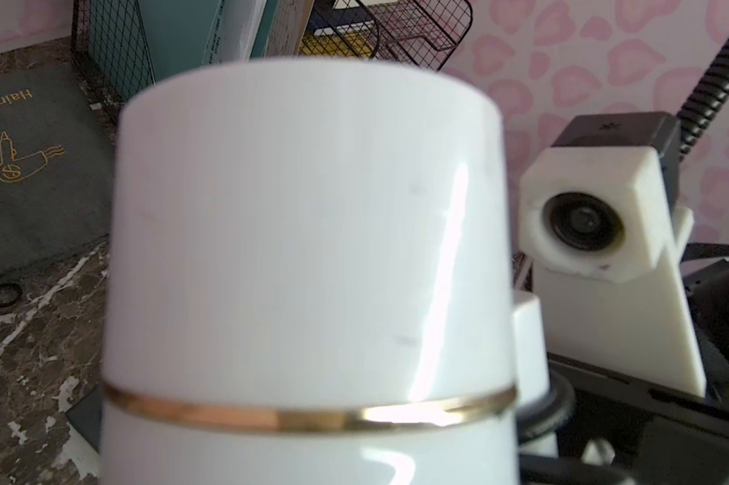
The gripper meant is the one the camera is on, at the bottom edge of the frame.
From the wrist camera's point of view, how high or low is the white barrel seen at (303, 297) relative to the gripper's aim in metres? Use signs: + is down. -0.051
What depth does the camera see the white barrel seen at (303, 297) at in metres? 0.060
